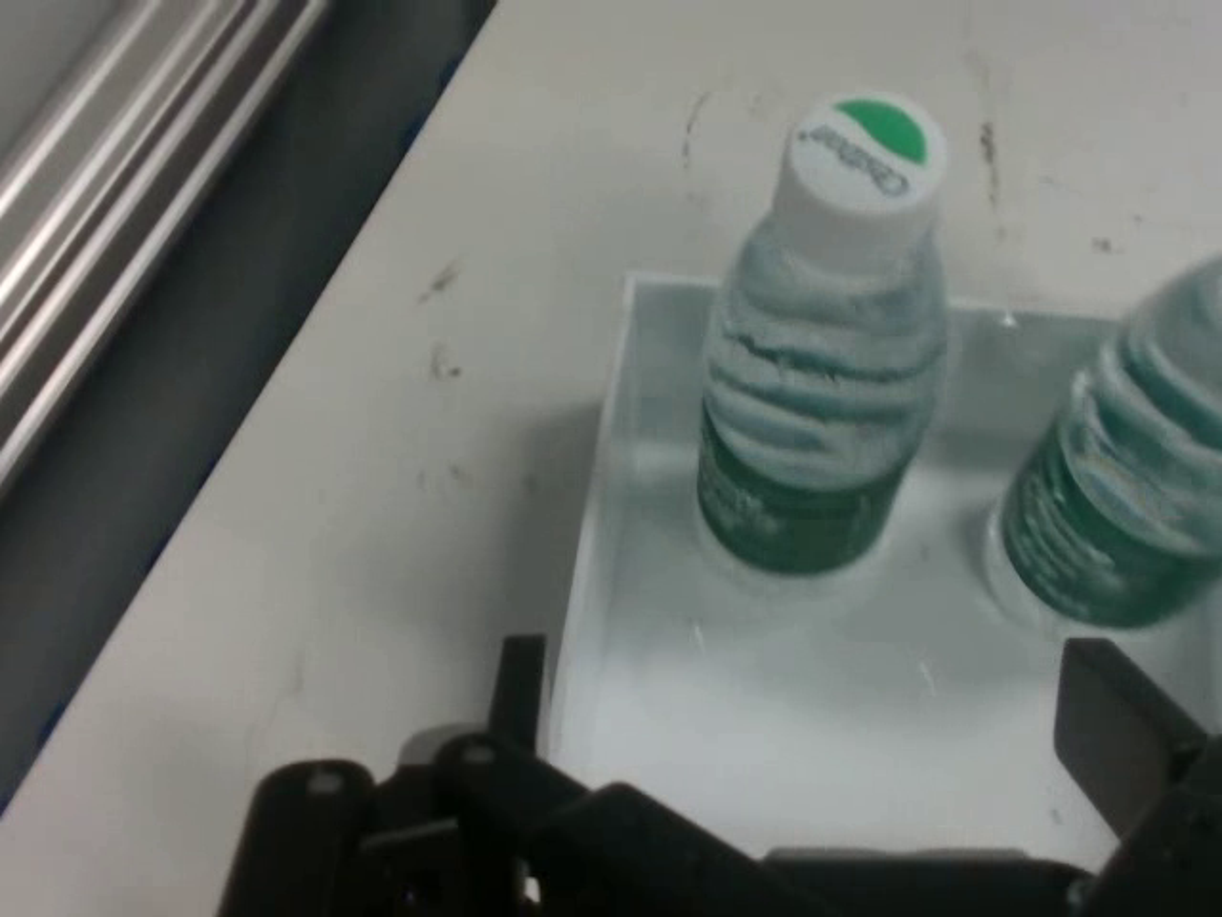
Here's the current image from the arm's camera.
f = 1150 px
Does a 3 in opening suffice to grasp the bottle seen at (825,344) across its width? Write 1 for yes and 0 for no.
1
